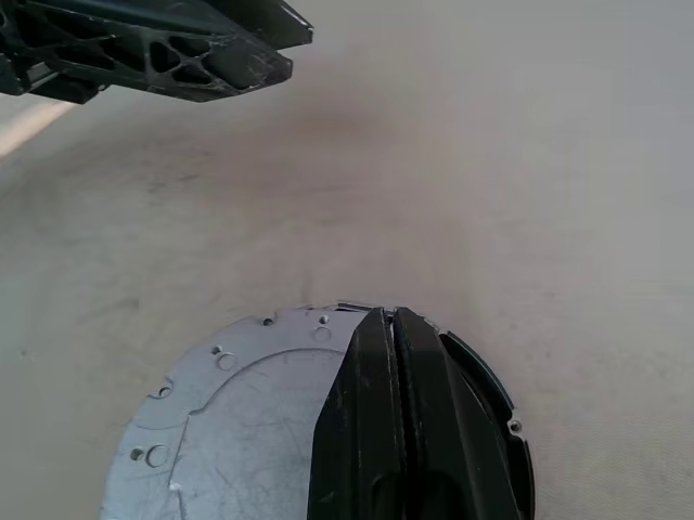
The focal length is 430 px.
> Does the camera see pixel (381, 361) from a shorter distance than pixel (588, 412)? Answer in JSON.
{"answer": true}
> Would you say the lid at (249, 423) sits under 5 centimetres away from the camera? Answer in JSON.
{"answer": false}
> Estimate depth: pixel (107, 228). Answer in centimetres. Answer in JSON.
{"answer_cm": 19.2}
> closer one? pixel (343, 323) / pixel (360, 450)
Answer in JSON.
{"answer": "pixel (360, 450)"}
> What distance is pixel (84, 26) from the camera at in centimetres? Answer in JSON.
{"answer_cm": 10.0}
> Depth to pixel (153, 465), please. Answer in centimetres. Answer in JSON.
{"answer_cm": 9.3}
